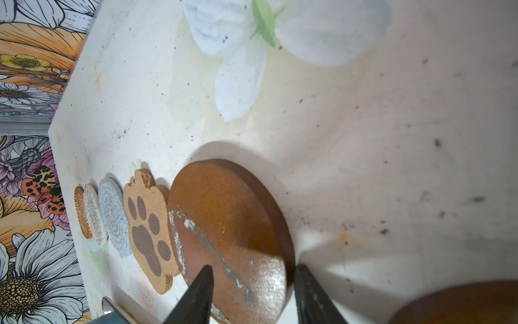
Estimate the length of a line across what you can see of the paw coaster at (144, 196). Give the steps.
Actual span ≈ 12.9 cm
Edge pixels: (141, 169), (159, 293)
Span in pixels = √((159 - 141)² + (293 - 169)²) = 125 px
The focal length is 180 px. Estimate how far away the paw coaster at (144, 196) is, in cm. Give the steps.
Distance from the camera = focal length · actual span / span in pixels = 180 · 12.9 / 125 = 18.6 cm
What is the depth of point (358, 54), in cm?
6.7
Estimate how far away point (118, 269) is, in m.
0.310
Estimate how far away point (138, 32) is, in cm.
15.7
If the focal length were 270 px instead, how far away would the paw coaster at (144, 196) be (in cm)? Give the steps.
Distance from the camera = focal length · actual span / span in pixels = 270 · 12.9 / 125 = 27.9 cm
